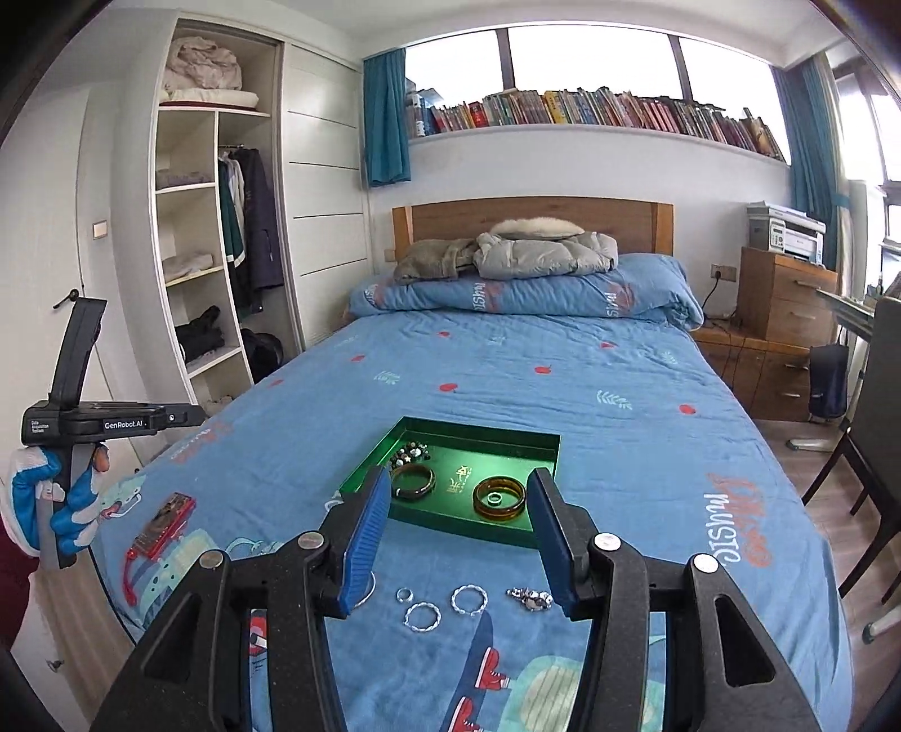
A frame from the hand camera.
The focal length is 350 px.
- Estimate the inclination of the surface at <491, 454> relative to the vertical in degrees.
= 88
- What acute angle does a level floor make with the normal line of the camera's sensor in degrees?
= 23
